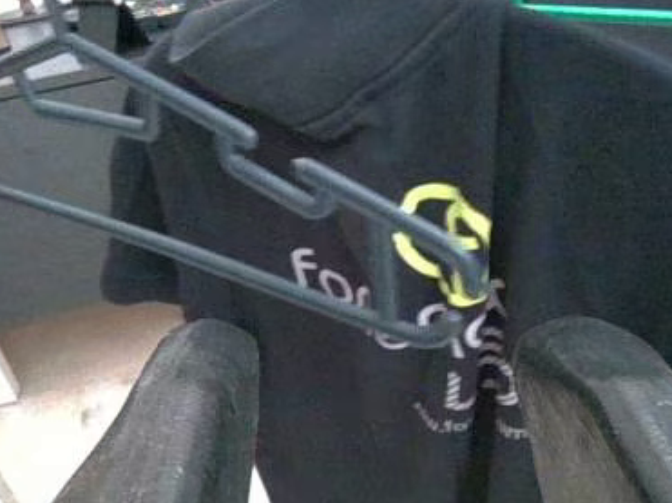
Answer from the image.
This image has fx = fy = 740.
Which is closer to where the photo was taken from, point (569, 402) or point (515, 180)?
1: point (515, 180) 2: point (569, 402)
2
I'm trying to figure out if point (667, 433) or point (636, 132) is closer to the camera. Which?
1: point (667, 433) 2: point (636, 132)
1
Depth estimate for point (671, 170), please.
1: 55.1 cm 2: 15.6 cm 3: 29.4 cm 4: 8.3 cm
3
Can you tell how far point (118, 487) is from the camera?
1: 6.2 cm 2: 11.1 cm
1
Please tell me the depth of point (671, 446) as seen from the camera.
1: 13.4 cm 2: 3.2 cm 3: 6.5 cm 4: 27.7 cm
3
